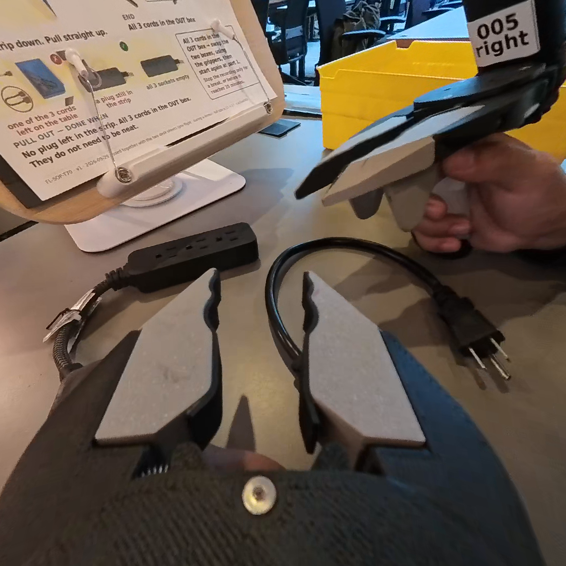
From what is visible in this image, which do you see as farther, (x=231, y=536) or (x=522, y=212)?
(x=522, y=212)

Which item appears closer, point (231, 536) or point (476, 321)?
point (231, 536)

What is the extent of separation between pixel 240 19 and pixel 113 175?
0.26 m

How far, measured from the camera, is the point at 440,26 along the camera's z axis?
1605 millimetres

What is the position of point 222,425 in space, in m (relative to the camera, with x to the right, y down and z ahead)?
(-0.038, 0.089, 0.167)

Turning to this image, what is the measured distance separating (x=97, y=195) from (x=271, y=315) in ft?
0.54

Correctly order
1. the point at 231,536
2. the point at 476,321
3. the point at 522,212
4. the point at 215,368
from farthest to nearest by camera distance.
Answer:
the point at 522,212 > the point at 476,321 > the point at 215,368 > the point at 231,536

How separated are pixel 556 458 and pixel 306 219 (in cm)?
26.6

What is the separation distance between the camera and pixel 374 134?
20.9cm

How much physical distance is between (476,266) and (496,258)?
0.97 inches

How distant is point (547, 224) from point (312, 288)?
8.51 inches

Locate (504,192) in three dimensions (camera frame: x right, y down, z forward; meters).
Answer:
(0.155, -0.062, 0.217)

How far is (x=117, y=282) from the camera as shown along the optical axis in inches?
9.45

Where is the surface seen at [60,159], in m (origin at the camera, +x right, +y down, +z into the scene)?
(-0.159, -0.087, 0.194)

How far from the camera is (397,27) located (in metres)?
3.22

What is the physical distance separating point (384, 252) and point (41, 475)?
0.27 metres

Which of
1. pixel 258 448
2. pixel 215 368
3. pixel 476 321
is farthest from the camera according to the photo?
pixel 476 321

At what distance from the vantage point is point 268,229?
0.32m

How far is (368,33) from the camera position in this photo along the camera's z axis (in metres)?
1.64

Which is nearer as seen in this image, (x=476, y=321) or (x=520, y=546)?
(x=520, y=546)

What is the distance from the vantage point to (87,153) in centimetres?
20.6

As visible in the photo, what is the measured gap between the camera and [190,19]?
11.10 inches

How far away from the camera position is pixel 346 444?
0.06 m
